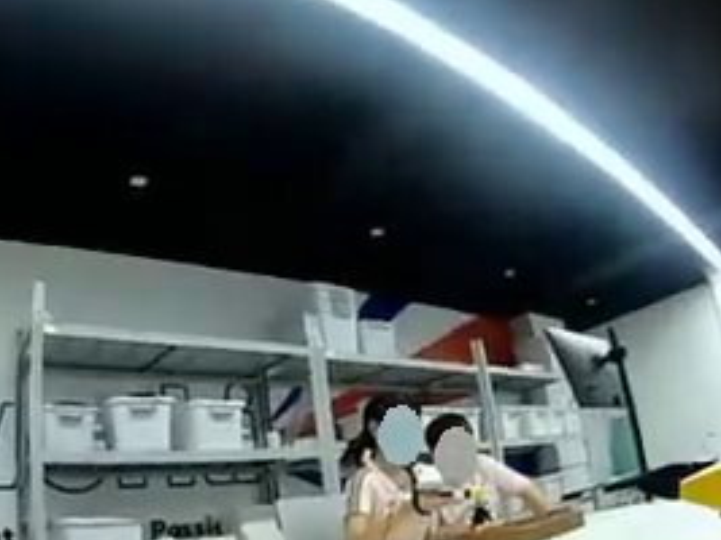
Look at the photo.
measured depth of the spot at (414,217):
3.73 meters
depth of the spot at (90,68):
2.19 meters
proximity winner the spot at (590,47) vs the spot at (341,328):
The spot at (590,47)
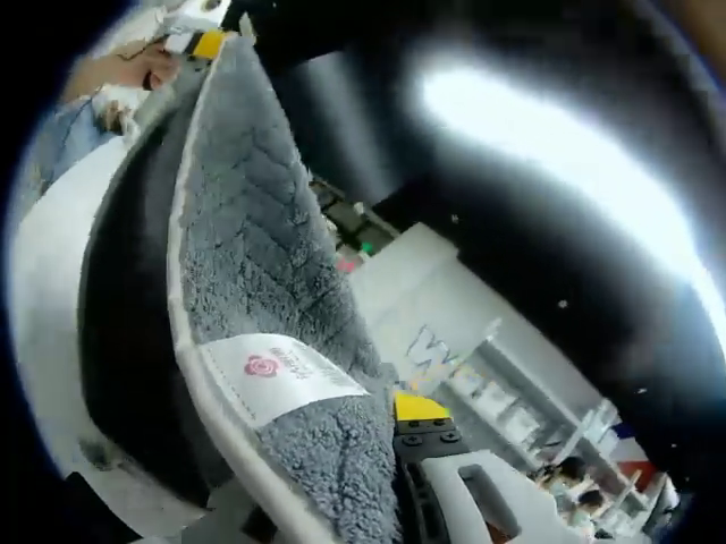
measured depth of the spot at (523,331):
2.29 meters
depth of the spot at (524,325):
2.31 meters
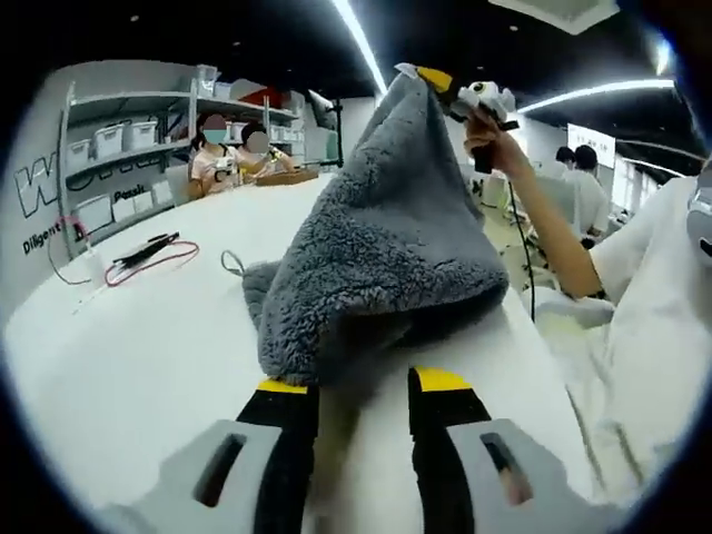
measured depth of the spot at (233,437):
0.05 meters
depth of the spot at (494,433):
0.05 meters
